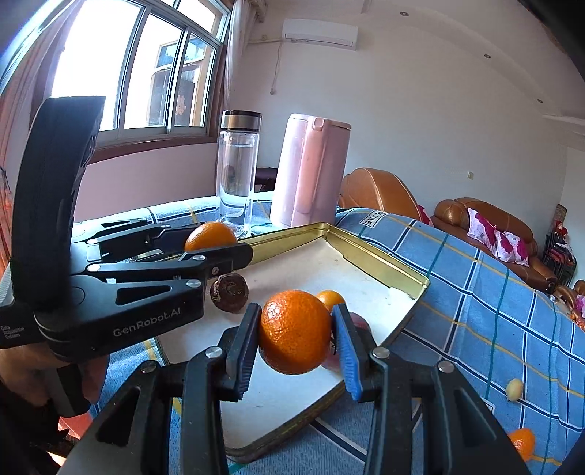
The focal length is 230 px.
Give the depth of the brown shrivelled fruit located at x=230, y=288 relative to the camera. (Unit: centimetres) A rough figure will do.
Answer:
22
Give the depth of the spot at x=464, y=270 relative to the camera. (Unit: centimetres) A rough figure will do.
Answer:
32
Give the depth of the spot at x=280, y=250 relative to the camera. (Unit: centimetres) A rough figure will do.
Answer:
32
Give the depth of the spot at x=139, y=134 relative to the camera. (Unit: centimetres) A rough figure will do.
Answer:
104
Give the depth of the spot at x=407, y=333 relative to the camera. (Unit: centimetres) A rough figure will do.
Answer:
23
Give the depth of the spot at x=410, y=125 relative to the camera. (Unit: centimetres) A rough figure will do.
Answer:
194
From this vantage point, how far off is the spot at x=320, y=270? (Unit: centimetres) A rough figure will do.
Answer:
31
